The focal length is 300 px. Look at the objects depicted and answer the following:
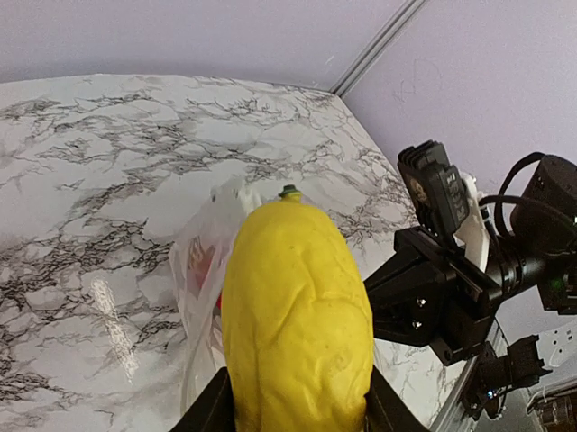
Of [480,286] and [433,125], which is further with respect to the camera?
[433,125]

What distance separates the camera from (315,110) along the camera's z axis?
65.6cm

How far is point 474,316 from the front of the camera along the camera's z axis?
0.163m

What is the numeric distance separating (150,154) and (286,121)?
288mm

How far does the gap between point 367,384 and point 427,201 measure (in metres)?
0.121

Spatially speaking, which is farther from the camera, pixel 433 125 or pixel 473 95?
pixel 433 125

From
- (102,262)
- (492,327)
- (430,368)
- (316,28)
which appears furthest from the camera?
(492,327)

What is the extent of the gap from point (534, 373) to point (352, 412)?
52.0 centimetres

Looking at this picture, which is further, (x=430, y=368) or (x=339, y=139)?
(x=339, y=139)

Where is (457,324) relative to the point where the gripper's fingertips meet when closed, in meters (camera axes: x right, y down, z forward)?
(0.108, 0.015, 0.082)

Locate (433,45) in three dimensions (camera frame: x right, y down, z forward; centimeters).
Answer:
(34.1, -43.4, 60.7)

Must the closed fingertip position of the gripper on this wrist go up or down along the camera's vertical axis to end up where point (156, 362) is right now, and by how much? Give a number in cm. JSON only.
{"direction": "down", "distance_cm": 7.4}

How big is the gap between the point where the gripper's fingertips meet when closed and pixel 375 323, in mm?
122

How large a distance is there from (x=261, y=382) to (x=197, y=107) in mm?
466

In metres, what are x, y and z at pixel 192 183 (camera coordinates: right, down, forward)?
(-0.128, -0.049, 0.368)

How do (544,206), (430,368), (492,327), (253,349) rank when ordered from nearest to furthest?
(253,349)
(544,206)
(430,368)
(492,327)

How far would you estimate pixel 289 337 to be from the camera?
6.9cm

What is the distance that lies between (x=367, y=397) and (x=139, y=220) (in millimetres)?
298

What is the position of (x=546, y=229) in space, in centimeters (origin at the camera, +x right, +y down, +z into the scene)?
(17.8, 0.5, 16.3)

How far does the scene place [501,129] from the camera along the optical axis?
1.791 feet

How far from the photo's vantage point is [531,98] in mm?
480

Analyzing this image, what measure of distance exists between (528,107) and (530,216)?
20.49 inches

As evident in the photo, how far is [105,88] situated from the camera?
36.4cm

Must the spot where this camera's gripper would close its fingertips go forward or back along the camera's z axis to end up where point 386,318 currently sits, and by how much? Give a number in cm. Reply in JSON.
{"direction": "forward", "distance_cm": 11.0}

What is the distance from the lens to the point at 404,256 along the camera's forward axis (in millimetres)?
203

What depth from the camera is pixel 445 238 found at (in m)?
0.179

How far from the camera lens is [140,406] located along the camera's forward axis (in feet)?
0.675
